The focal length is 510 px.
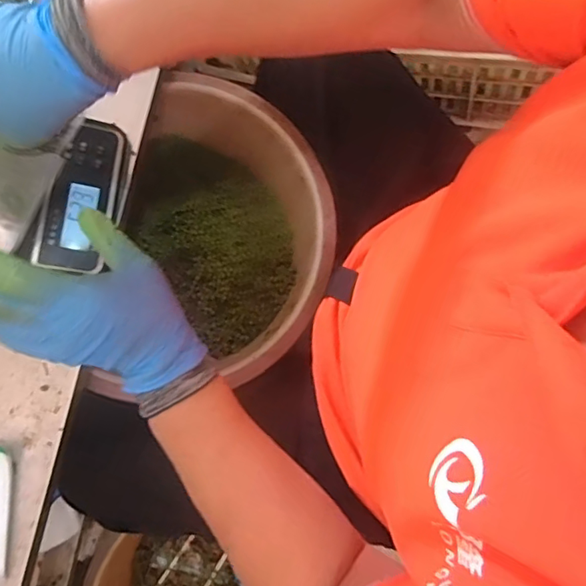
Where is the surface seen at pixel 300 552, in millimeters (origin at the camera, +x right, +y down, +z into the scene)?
(2, 162, 347)

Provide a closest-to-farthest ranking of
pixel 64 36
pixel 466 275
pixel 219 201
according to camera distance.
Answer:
pixel 64 36, pixel 466 275, pixel 219 201

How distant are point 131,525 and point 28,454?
156 millimetres

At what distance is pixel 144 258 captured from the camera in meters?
0.34

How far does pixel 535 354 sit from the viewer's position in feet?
0.64

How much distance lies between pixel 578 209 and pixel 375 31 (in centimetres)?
16.5

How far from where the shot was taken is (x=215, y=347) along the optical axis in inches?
23.29

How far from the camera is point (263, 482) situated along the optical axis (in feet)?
1.16

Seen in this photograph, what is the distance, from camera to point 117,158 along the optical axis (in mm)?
460

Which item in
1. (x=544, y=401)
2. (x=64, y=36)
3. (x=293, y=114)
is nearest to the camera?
(x=544, y=401)

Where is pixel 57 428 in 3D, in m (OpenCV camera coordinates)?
(-0.205, 0.116, 0.439)

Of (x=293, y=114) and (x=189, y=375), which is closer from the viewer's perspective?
(x=189, y=375)

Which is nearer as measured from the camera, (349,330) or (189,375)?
(189,375)

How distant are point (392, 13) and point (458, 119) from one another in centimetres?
46.3

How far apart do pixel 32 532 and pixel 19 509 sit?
22mm

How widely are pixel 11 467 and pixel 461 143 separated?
0.50 m

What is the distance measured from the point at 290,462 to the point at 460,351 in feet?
0.55

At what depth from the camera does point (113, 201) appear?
45.9 centimetres

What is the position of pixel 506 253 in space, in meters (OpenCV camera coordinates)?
(0.101, -0.021, 0.255)

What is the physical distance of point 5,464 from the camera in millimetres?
418

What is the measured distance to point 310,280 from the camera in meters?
0.56

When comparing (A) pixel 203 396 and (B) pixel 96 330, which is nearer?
(B) pixel 96 330

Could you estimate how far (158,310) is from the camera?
337 millimetres
